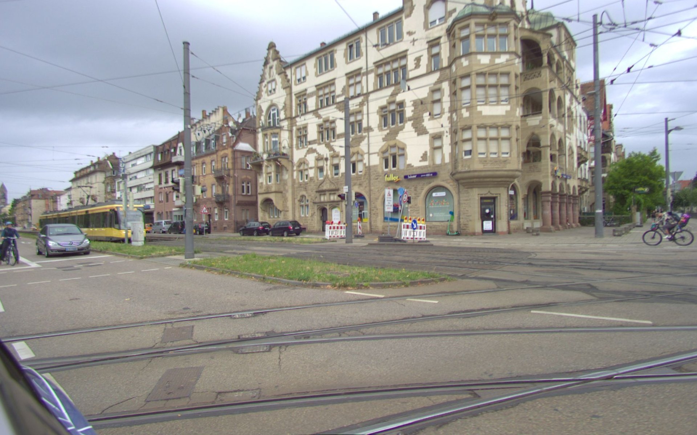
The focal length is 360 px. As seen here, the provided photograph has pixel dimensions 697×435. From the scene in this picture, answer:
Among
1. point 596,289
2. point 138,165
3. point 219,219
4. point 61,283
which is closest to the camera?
point 596,289

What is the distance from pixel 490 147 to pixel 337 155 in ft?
49.2

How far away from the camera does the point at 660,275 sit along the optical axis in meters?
8.31

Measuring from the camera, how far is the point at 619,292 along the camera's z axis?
6.77 meters

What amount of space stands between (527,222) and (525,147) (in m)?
6.00

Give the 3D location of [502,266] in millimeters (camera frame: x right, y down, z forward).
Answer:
(4628, 1425, 10513)

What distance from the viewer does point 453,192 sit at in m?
27.2

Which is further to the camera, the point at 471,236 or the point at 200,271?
the point at 471,236

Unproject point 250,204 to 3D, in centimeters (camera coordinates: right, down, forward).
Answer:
(-1292, -162, 5036)

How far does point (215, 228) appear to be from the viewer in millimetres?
52809

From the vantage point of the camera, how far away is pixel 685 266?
957cm

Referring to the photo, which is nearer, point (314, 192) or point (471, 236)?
point (471, 236)

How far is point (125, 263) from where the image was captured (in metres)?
14.3

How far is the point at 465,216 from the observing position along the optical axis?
87.6 feet

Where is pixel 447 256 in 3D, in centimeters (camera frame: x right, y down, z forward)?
(394, 148, 1372)

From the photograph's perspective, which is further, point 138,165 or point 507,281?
point 138,165

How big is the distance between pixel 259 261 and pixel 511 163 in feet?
67.6

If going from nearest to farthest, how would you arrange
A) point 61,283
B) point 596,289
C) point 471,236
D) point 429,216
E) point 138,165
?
point 596,289 → point 61,283 → point 471,236 → point 429,216 → point 138,165

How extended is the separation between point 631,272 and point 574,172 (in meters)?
30.0

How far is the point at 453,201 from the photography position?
27.4 m

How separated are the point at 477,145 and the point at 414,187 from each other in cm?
603

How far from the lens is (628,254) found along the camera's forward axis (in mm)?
12589

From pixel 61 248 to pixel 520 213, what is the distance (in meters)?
30.1
